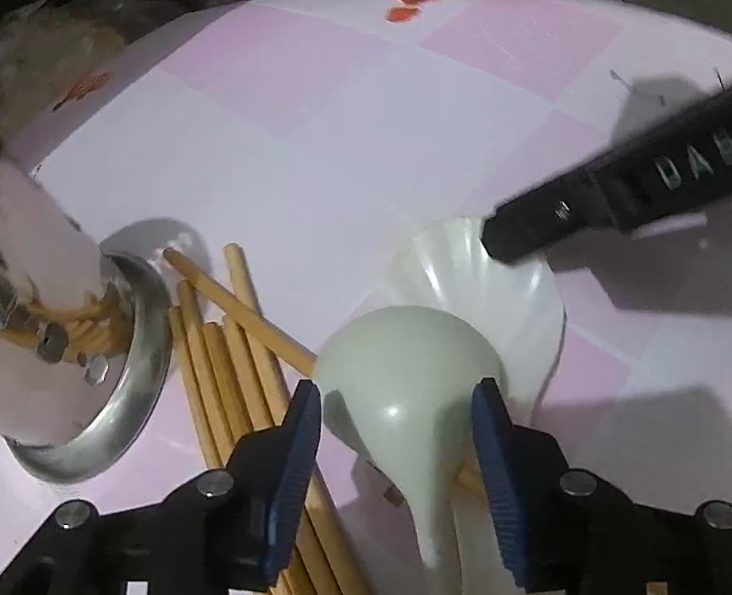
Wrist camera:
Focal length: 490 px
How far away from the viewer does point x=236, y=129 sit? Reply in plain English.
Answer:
The camera's distance to point x=236, y=129 comes out to 26.0 cm.
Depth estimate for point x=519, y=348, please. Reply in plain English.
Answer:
Point x=519, y=348 is at a depth of 15.8 cm.
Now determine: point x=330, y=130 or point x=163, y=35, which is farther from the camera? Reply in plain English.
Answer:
Of point x=330, y=130 and point x=163, y=35, the more distant from the viewpoint is point x=163, y=35.
